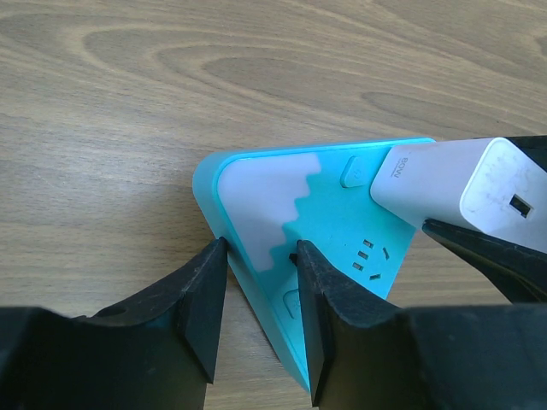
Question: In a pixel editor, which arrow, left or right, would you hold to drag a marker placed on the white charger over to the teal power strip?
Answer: left

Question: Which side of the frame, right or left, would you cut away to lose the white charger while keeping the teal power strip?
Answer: right

